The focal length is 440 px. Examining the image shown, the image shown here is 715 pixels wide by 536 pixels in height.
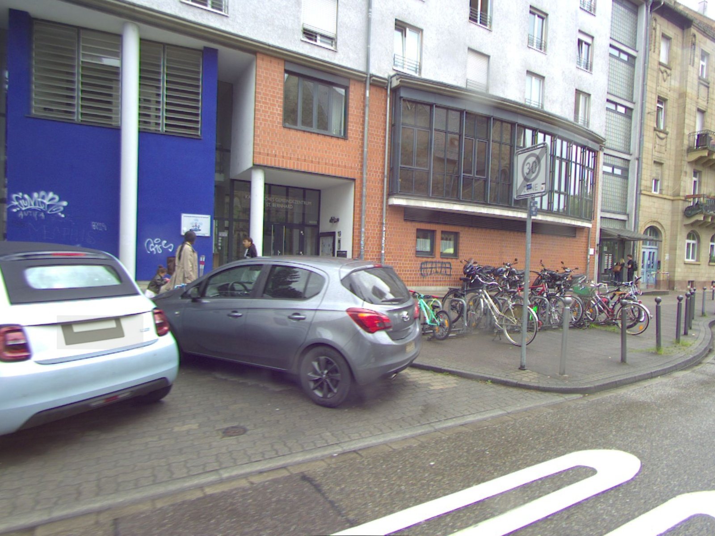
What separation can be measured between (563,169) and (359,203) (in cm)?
1019

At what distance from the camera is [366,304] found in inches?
178

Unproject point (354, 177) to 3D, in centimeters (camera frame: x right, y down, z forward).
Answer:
(-10, -302, 1542)

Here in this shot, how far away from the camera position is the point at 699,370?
660 centimetres

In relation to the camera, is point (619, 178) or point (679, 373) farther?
point (619, 178)

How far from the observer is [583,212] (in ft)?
71.1

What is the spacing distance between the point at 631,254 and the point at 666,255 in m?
4.00

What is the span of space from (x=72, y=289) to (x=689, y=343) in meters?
10.1

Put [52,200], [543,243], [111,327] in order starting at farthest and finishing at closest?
[543,243] → [52,200] → [111,327]

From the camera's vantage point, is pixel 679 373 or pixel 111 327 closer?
pixel 111 327

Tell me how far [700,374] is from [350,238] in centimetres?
1090

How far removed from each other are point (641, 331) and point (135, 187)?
13.3 m

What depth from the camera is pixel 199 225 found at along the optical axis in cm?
1320

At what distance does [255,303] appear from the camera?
4.98 m

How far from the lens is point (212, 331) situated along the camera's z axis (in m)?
5.17

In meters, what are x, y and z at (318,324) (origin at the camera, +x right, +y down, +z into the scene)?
(-0.40, 0.56, 4.53)

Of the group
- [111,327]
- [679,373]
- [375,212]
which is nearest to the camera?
[111,327]

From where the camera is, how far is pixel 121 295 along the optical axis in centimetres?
394

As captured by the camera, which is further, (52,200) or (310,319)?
(52,200)

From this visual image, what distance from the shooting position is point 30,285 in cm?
341

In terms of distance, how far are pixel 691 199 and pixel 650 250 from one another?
3.77 m

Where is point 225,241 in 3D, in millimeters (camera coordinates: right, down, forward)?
(-4776, -901, 15892)

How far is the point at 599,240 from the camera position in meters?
23.9
